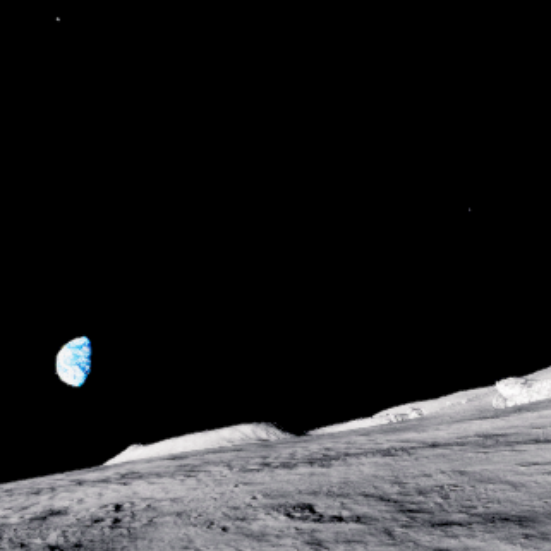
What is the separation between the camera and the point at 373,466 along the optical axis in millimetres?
24586

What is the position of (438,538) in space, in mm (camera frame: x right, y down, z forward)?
(3736, 6060, 11442)

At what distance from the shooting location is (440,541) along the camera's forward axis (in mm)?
11170

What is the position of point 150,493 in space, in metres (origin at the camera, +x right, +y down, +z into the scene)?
(-6.10, 10.97, 26.43)

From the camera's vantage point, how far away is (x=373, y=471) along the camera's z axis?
2290 centimetres

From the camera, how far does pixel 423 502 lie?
50.3 feet

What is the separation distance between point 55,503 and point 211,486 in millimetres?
9583

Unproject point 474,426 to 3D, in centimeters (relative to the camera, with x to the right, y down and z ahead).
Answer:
(1456, 1120, 3744)

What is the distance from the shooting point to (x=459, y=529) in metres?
11.9

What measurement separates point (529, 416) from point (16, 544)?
3408 centimetres

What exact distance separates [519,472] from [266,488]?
10210 mm

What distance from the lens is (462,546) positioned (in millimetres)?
10613

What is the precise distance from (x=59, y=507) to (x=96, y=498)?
182 cm

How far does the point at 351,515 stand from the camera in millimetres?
14768

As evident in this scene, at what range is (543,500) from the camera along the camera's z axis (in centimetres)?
1362

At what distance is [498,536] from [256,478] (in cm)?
1689

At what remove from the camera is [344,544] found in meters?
11.9
